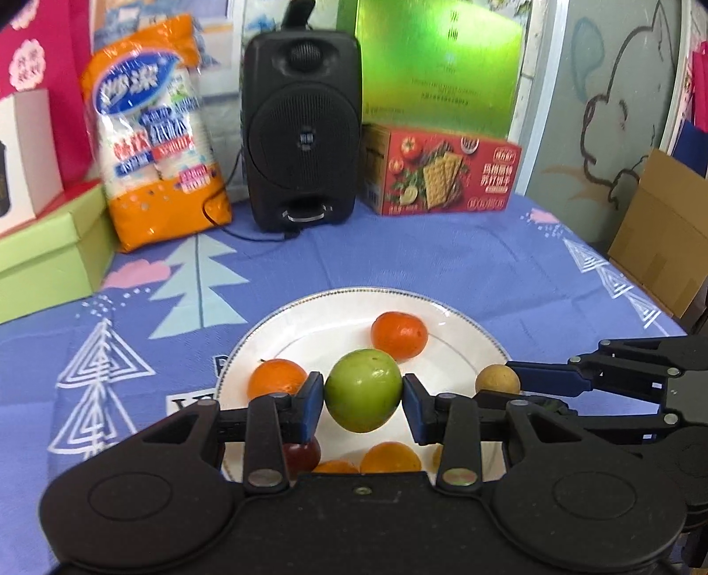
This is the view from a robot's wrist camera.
Q: Say the depth of the spot at [506, 308]. Answer in m. Tell me briefly.
A: The depth at the spot at [506, 308] is 0.302 m.
Q: At what distance from the camera does the spot at [122, 147] appear? Answer in m. Use a full sentence.
A: Along the camera's viewing axis, the spot at [122, 147] is 0.243 m out.
Q: Find the depth of the spot at [325, 262]. Answer in m. Tell me briefly.
A: The spot at [325, 262] is at a depth of 0.324 m.
Q: Now determine: the spot at [234, 206] or the spot at [200, 226], which is farther from the camera? Use a full sentence.
A: Out of the spot at [234, 206] and the spot at [200, 226], the one further from the camera is the spot at [234, 206].
Q: So how far away from us is the spot at [390, 237] in this picture? Answer in m. Use a full sentence.
A: The estimated depth of the spot at [390, 237] from the camera is 0.364 m.
Q: How far is the spot at [506, 308] located from the spot at [390, 237]? Answer in m. Use a full sentence.
A: The segment joining the spot at [506, 308] and the spot at [390, 237] has a length of 0.149 m.
Q: Tell me how far into the scene the spot at [380, 178] sits, measured from the camera. Answer in m. Use a full sentence.
A: The range from the camera to the spot at [380, 178] is 0.370 m.
